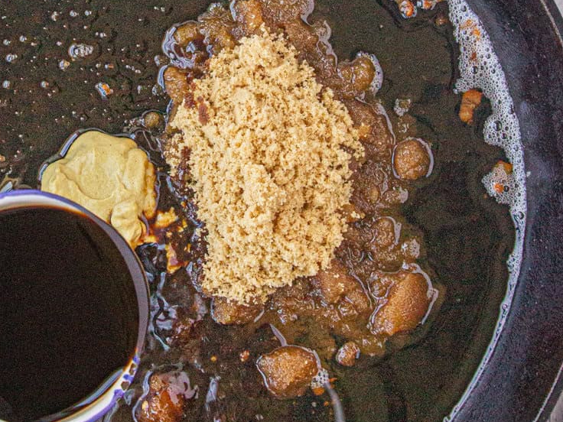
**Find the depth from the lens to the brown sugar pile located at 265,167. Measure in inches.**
20

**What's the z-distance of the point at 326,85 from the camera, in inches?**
21

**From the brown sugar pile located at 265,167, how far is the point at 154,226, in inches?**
2

